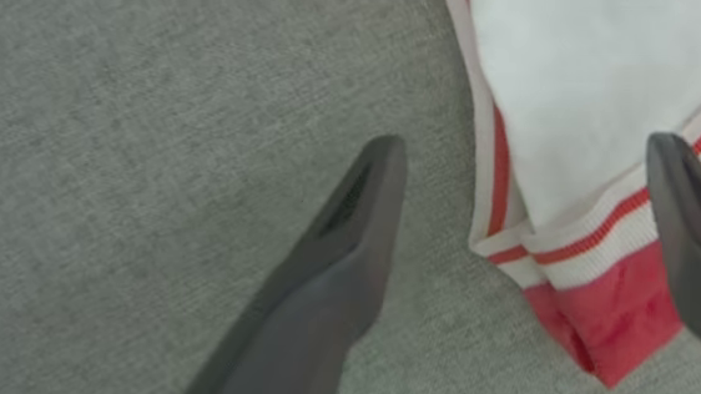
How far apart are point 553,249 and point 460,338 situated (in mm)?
37

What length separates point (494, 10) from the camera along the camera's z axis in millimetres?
124

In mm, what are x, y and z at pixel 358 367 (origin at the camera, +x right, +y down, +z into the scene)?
(3, 42, 163)

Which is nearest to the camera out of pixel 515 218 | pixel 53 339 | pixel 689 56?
pixel 689 56

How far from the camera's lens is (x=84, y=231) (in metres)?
0.159

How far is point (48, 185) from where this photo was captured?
15.7 cm

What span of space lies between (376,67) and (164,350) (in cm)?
8.5

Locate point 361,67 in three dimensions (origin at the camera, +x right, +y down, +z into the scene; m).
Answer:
(0.002, -0.030, 0.142)

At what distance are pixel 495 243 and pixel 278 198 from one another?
0.173ft

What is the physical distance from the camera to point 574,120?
12.8cm

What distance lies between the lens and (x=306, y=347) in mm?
77

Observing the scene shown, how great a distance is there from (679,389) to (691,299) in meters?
0.101

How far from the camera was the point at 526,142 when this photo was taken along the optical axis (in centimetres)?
13.1

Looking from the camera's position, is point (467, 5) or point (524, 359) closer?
point (467, 5)

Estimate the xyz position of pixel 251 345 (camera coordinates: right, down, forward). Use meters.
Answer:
(-0.010, 0.016, 0.074)

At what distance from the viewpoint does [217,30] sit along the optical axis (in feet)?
0.470

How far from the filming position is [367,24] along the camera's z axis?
0.455 ft

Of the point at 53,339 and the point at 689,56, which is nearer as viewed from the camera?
the point at 689,56

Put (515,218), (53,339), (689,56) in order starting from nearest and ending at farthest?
(689,56) < (515,218) < (53,339)

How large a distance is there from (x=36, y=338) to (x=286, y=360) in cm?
11.4

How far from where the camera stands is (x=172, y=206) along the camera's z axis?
0.508 feet

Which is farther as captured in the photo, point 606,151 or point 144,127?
point 144,127
